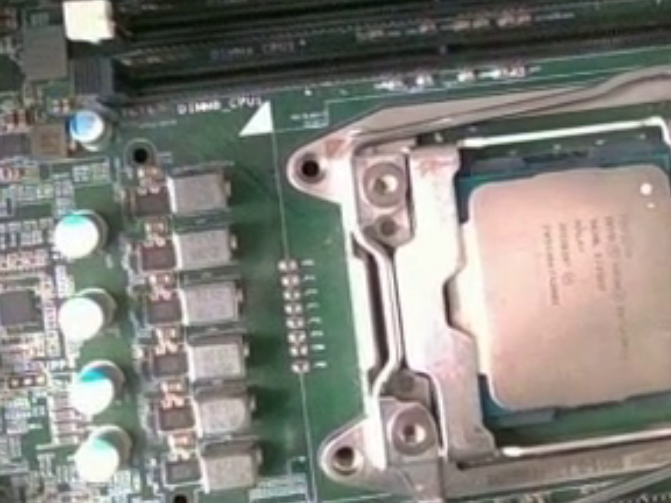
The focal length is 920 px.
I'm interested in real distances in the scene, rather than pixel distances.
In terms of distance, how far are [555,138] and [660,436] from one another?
0.06 metres

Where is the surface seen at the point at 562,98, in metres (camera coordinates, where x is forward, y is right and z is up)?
(0.175, 0.044, 0.029)

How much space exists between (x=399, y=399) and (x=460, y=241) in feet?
0.10

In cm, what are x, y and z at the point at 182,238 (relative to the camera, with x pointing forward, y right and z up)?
(17.0, -2.8, 0.3)

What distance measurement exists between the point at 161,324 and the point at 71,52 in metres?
0.05

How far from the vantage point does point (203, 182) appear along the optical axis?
0.556ft

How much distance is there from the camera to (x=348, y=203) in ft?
0.57

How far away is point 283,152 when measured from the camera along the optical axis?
6.94 inches

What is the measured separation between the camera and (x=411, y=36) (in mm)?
175

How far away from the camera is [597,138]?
0.573ft

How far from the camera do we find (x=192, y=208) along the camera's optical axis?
169 mm

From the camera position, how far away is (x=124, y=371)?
178 millimetres

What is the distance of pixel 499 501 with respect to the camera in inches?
7.10

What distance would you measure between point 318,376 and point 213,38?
0.07 metres
